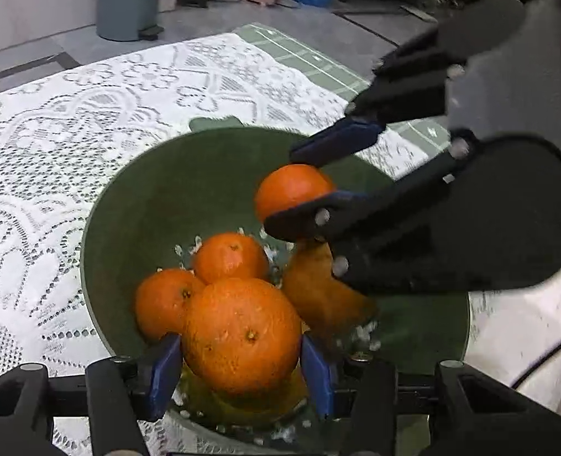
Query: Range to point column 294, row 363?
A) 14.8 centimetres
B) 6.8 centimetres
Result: A
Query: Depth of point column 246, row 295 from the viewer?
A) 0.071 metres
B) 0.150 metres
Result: B
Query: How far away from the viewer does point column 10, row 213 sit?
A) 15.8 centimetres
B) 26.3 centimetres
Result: B
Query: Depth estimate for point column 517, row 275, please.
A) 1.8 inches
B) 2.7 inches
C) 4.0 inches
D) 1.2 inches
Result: C
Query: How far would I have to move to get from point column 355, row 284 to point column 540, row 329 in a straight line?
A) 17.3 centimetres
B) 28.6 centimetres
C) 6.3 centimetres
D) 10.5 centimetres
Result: B
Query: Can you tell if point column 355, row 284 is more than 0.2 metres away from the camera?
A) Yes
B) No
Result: B
